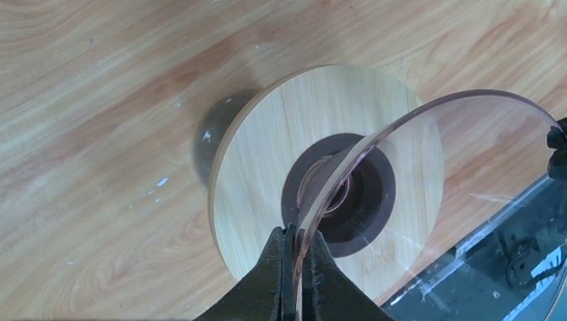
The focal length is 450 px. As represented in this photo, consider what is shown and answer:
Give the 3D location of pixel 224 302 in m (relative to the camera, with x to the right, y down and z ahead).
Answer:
(-0.011, 0.027, 0.084)

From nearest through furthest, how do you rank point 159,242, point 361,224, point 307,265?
point 307,265 → point 361,224 → point 159,242

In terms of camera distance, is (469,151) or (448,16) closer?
(469,151)

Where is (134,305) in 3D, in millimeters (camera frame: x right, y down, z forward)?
(-108, 106, 324)

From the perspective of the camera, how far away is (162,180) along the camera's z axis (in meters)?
0.315

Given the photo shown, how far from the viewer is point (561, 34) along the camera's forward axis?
0.433 meters

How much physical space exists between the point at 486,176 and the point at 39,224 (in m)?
0.266

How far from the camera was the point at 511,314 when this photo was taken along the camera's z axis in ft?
0.539

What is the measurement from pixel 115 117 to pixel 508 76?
34.5cm

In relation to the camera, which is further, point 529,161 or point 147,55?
point 147,55

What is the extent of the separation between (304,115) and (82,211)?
7.33 inches

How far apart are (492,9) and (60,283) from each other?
409 millimetres

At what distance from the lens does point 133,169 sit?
0.306 metres

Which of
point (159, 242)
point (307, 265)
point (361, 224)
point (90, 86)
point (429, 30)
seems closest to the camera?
point (307, 265)

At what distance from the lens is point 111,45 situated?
28.7 centimetres

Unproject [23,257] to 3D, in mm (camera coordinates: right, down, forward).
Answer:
(-167, 62, 291)

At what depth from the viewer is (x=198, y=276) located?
1.111ft

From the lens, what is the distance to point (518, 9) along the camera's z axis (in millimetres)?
406

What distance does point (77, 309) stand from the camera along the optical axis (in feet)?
1.015

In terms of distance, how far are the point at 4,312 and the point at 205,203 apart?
0.146 metres

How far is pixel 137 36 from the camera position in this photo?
292 millimetres

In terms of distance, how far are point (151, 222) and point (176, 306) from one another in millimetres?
70

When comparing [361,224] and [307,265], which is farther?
[361,224]
